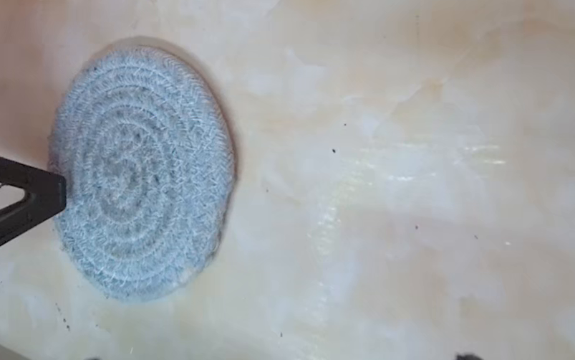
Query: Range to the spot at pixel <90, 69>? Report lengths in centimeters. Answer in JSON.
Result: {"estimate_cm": 22.3}
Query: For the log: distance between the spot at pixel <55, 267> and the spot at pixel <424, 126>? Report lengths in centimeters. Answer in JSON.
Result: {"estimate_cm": 19.5}
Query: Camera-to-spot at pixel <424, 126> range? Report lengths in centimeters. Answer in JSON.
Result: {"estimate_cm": 16.0}
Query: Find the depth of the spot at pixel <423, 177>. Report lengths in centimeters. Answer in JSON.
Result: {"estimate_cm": 16.3}
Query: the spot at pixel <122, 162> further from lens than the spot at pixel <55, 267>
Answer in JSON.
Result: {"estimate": false}
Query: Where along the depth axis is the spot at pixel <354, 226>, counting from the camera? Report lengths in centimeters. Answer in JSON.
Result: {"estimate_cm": 17.5}
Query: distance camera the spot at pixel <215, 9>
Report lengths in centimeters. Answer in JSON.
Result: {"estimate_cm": 19.0}
